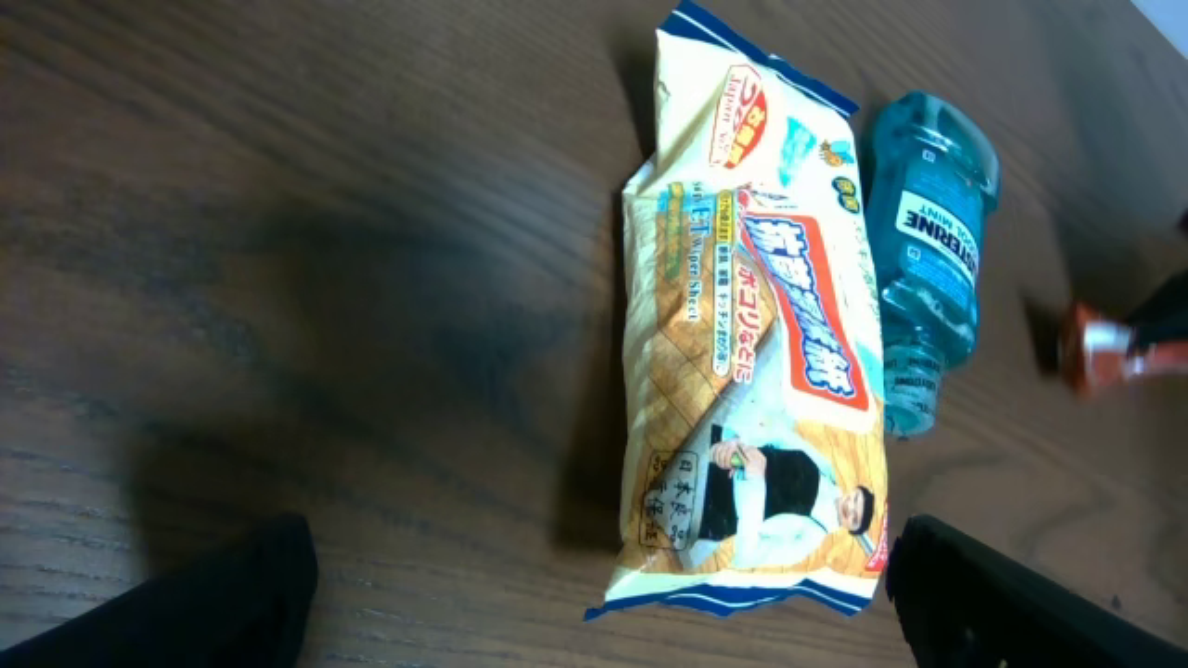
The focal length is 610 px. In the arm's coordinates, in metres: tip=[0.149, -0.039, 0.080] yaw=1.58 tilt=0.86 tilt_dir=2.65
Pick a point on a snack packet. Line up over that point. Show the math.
Snack packet: pixel (752, 516)
Spot straight below the gripper: (435, 526)
Offset right in the image ≈ 0.077 m
Offset up in the image ≈ 0.003 m
Image right, in the arm's axes = (cos(yaw), sin(yaw)) = (cos(1.58), sin(1.58)) = (-0.009, 1.000)
Image up, in the arm's axes = (-sin(yaw), cos(yaw)) = (-1.000, -0.009)
Move = offset right × image right + offset up × image up = 0.077 × (-0.009, 1.000) + 0.003 × (-1.000, -0.009) = (-0.004, 0.077) m
New position = tip + move = (0.149, -0.039) + (-0.004, 0.077) = (0.145, 0.038) m
Distance to move = √((-0.004)² + 0.077²) = 0.077 m
Lined up before moving (within 0.02 m)? 0.077 ≥ 0.02, so no
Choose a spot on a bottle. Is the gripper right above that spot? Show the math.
Bottle: pixel (934, 184)
Spot straight below the gripper: (435, 526)
Offset right in the image ≈ 0.212 m
Offset up in the image ≈ 0.151 m
Image right, in the arm's axes = (cos(yaw), sin(yaw)) = (cos(1.58), sin(1.58)) = (-0.009, 1.000)
Image up, in the arm's axes = (-sin(yaw), cos(yaw)) = (-1.000, -0.009)
Move = offset right × image right + offset up × image up = 0.212 × (-0.009, 1.000) + 0.151 × (-1.000, -0.009) = (-0.153, 0.211) m
New position = tip + move = (0.149, -0.039) + (-0.153, 0.211) = (-0.004, 0.172) m
Distance to move = √((-0.153)² + 0.211²) = 0.261 m
Lined up (within 0.02 m)? 0.261 ≥ 0.02, so no
